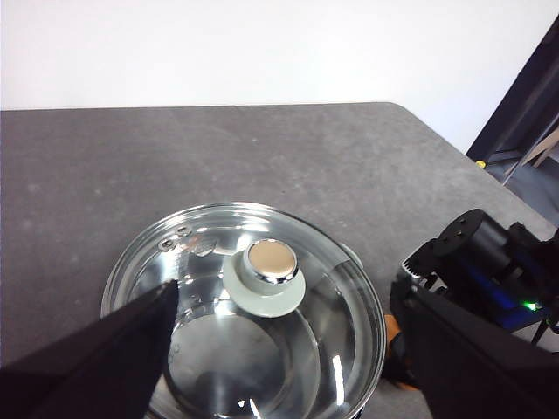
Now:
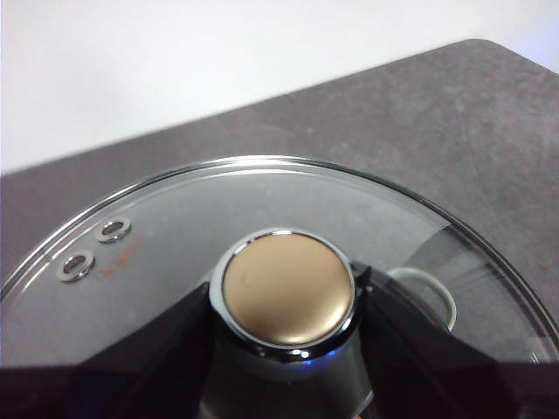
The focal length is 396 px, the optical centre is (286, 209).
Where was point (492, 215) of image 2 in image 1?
[390, 231]
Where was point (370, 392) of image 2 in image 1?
moved
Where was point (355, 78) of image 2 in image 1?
[296, 108]
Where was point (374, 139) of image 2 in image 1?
[307, 158]
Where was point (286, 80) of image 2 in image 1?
[239, 94]
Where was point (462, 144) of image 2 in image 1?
[374, 177]
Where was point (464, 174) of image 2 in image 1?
[373, 198]
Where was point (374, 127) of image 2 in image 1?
[307, 149]
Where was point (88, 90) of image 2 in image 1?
[57, 52]
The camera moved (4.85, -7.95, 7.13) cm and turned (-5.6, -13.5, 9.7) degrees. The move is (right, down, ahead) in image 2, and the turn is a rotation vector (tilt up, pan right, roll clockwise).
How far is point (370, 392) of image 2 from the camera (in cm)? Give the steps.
Match in image 1: it moved, so can't triangulate
Depth by eye ≈ 12.7 cm
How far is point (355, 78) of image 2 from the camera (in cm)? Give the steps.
Match in image 1: (296, 108)
Lens distortion: small
With the camera's turn undone = (296, 108) rotated by (5.6, 13.5, -9.7) degrees = (371, 53)
Parallax in y = 53 − 78 = -25 px
Pixels from centre = 53 − 209 = -156 px
Depth = (focal length × move down − pixels from centre × move ahead) ÷ parallax = (396 × (-7.95) − (-156) × 7.13) ÷ (-25) = (-3148.2 − (-1112.28)) ÷ (-25) = -2035.92 ÷ (-25) = 81.4 cm
